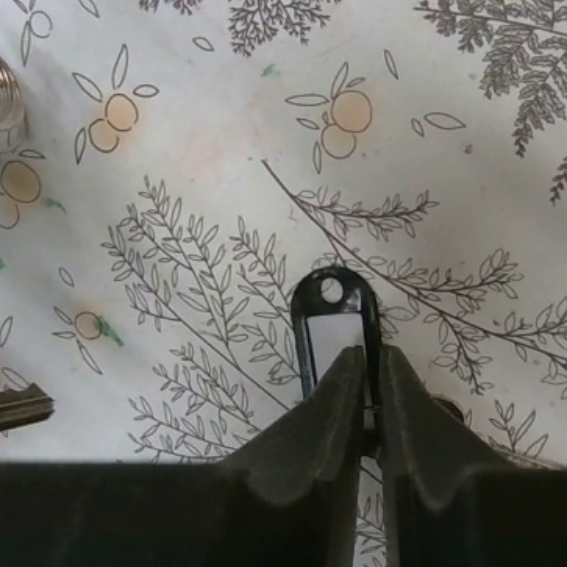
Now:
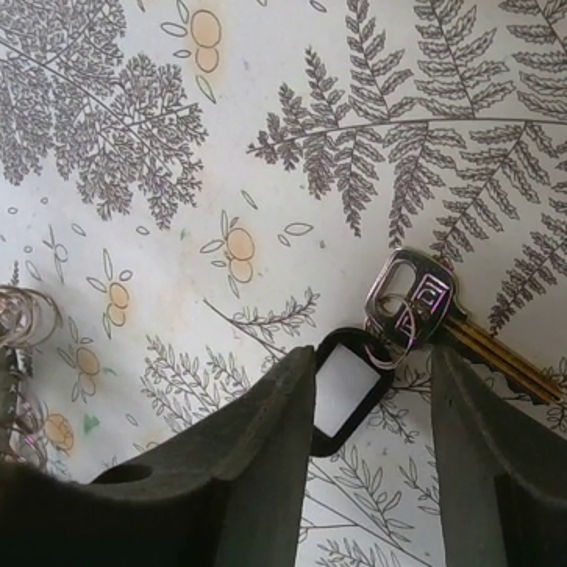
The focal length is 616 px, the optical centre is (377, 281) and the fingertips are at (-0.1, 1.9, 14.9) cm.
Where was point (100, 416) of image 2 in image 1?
[10, 259]
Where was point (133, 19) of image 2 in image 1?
out of view
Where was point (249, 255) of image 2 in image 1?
[359, 128]
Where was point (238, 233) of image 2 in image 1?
[355, 97]
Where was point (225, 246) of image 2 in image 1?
[329, 106]
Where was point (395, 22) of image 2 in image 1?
out of view
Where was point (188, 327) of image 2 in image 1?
[220, 185]
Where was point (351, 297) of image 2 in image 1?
[478, 220]
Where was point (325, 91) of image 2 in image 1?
out of view
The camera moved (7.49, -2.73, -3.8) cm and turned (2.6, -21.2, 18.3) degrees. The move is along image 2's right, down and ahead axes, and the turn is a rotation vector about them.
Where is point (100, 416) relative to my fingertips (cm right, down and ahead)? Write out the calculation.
Match in image 1: (10, 259)
Lens distortion: small
Corrected for the turn = (10, 259) rotated by (-2.6, 21.2, -18.3) degrees = (283, 356)
Disparity in x = 283 - 100 = 183 px
Pixels from centre = 283 - 377 = -94 px
Depth = (focal length × move right - pixels from centre × move ahead) / disparity = (616 × 7.49 - (-94) × (-3.8)) / 183 = (4613.84 - 357.2) / 183 = 4256.64 / 183 = 23.3 cm
Right of the camera = (x - centre x) × depth / focal length = (100 - 377) × 23.3 / 616 = -10.5 cm
Down from the camera = (y - centre y) × depth / focal length = (416 - 281) × 23.3 / 616 = 5.1 cm
Offset = (right, down, depth) - fingertips = (-10.5, 5.1, 23.3) - (-0.1, 1.9, 14.9) = (-10.4, 3.2, 8.4) cm
If I closed now, would that point be between the fingertips? no
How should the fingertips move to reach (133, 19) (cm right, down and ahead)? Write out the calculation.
Match in image 1: out of view, so can't triangulate
Depth by eye ≈ 17.8 cm
Right of the camera = (x - centre x) × depth / focal length = (133 - 377) × 17.8 / 616 = -7.1 cm
Down from the camera = (y - centre y) × depth / focal length = (19 - 281) × 17.8 / 616 = -7.6 cm
Offset = (right, down, depth) - fingertips = (-7.1, -7.6, 17.8) - (-0.1, 1.9, 14.9) = (-7.0, -9.5, 2.9) cm
If I closed now, would that point be between the fingertips? no
